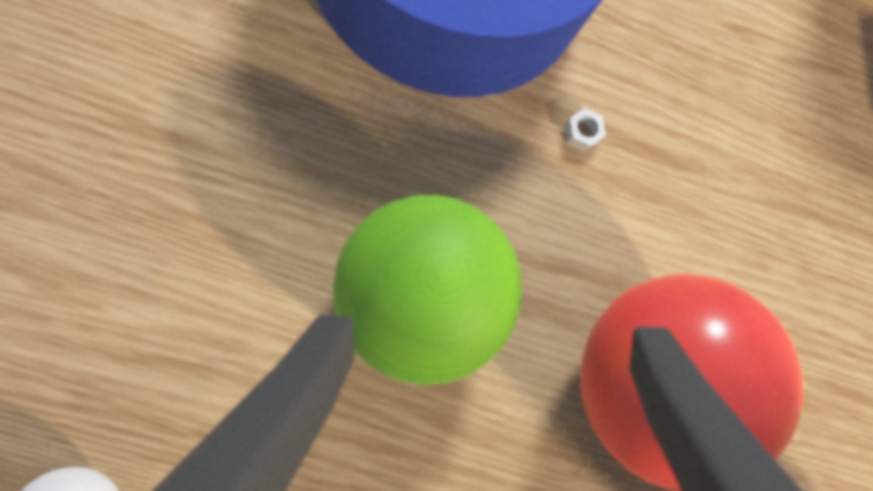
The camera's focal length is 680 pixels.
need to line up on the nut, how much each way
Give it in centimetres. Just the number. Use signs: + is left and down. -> (-3.7, -1.9)
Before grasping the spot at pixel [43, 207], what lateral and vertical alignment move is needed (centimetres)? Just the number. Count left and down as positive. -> (14.1, -0.3)
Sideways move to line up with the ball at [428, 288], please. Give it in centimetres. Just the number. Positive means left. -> 1.7
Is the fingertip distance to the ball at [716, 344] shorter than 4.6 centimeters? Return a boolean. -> False
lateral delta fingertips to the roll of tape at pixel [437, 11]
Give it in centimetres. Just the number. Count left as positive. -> 1.8
